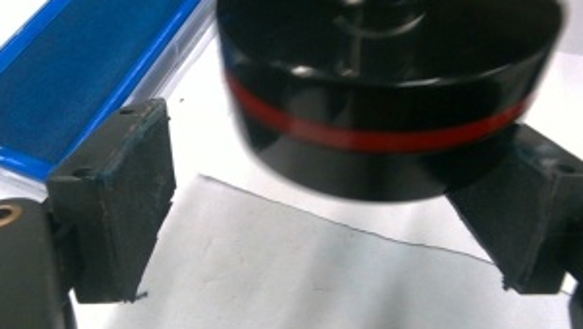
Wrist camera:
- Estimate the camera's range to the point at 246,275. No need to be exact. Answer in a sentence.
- Its depth is about 146 mm.
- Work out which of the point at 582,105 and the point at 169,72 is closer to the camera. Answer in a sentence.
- It looks like the point at 582,105 is nearer.
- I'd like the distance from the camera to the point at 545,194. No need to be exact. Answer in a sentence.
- I'd say 75 mm.
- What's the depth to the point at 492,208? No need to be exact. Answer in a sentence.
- It's 92 mm away.
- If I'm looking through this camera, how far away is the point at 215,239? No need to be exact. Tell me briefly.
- Looks like 155 mm.
